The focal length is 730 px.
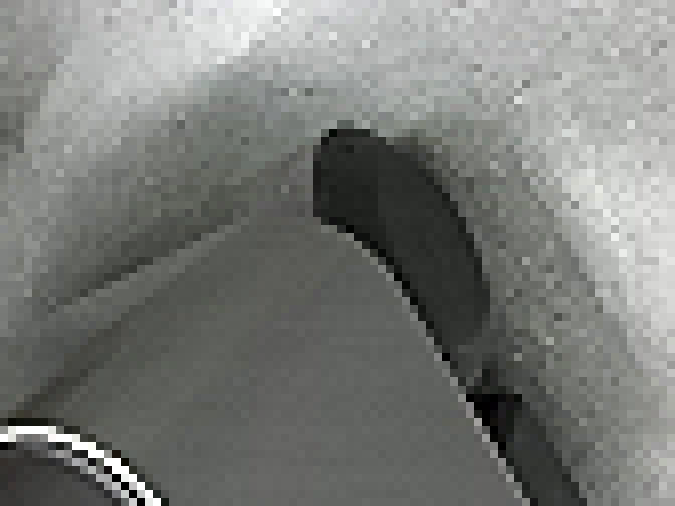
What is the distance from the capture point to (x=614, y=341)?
388 millimetres

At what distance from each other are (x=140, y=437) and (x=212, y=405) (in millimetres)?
20

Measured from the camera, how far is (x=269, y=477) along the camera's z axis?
191 millimetres

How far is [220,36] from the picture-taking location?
1.418 feet

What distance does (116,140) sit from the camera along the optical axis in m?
0.49

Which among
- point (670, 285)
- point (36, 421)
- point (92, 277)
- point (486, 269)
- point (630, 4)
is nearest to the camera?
point (36, 421)

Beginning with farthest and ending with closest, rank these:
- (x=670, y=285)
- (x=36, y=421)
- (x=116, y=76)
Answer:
(x=116, y=76)
(x=670, y=285)
(x=36, y=421)

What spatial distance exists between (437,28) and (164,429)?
0.882 feet

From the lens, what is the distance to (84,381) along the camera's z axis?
0.20 m

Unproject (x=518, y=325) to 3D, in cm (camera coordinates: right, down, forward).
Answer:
(10.3, 4.1, 40.9)

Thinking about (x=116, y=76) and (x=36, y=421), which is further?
(x=116, y=76)

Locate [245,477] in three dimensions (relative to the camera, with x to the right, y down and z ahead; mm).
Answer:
(-23, 57, 187)

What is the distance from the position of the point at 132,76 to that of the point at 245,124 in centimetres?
8.5

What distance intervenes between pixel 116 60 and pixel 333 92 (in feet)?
0.50

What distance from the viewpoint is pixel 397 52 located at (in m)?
0.39

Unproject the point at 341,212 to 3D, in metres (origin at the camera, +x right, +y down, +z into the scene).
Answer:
(0.002, -0.017, 0.300)

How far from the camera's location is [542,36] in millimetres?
356

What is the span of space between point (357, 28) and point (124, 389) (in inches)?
10.45

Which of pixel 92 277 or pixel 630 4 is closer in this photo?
pixel 630 4

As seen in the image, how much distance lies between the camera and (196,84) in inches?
17.71

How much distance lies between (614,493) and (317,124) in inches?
10.94

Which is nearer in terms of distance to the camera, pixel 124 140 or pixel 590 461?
pixel 590 461

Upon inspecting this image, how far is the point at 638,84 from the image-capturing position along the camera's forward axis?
34.4cm
